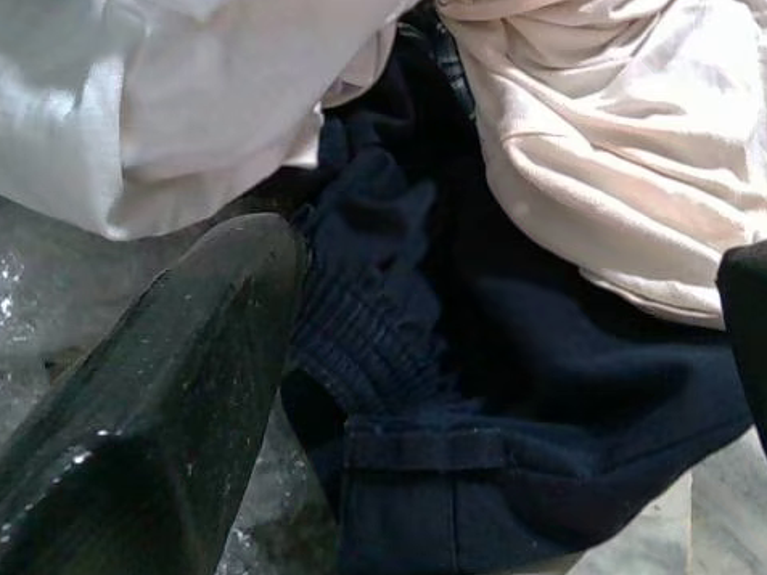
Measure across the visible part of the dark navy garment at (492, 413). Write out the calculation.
Real size ≈ 14.4 cm
Opposite edges: (302, 209), (609, 539)
Size in the image = sqrt((609 - 302)^2 + (539 - 209)^2) = 451 px
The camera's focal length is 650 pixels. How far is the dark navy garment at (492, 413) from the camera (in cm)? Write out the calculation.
Distance from the camera = focal length * real size / size in the image = 650 * 14.4 / 451 = 20.8 cm
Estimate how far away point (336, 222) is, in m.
0.228
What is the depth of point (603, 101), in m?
0.219
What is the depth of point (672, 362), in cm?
18.4
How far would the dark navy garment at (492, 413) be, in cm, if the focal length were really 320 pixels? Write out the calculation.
Distance from the camera = focal length * real size / size in the image = 320 * 14.4 / 451 = 10.2 cm
